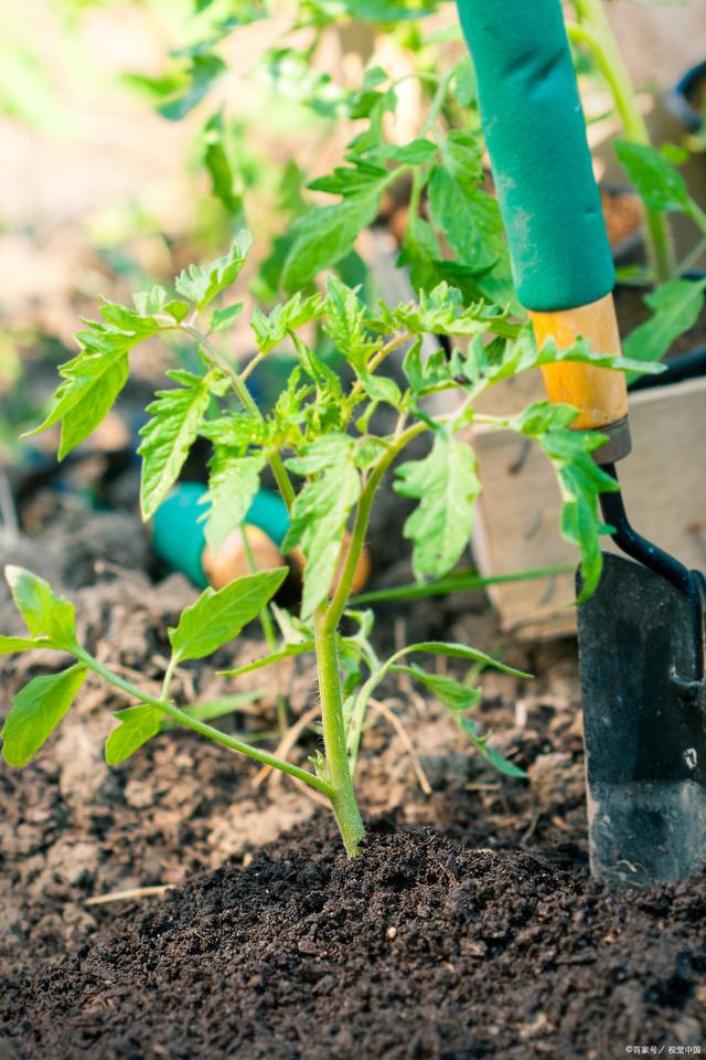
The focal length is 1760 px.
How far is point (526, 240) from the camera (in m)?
0.503
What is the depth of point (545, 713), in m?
0.676
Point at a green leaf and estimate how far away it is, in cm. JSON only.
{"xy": [573, 480], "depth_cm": 46.0}
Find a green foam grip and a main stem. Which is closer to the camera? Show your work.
Green foam grip: pixel (190, 527), depth: about 81.0 cm
Main stem: pixel (335, 737), depth: about 53.3 cm
Depths: 53.3 < 81.0
Answer: main stem
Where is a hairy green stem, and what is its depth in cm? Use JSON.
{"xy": [206, 728], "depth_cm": 52.2}
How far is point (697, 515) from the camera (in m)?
0.718
